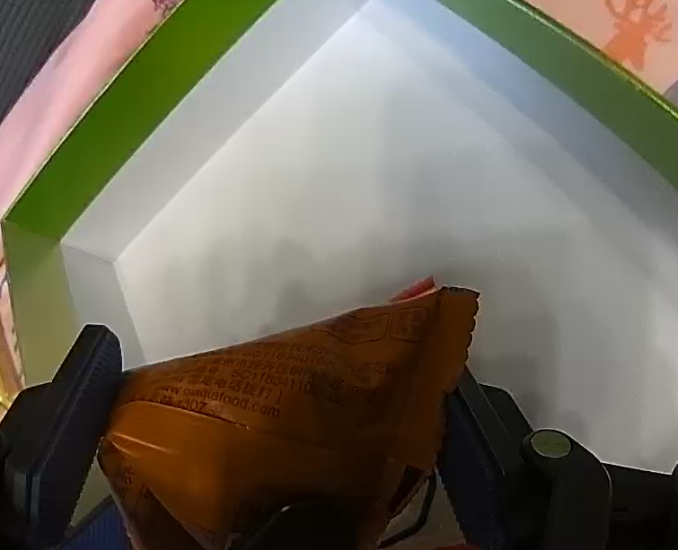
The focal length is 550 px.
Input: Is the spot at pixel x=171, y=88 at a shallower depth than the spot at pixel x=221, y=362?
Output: nope
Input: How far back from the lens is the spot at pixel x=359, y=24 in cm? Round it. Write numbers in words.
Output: twenty-three centimetres
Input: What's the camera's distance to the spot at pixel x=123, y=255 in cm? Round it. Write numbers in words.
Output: twenty-seven centimetres
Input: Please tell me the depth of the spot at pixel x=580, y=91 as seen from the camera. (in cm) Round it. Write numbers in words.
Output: thirteen centimetres
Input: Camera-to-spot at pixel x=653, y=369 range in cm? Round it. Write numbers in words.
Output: fourteen centimetres
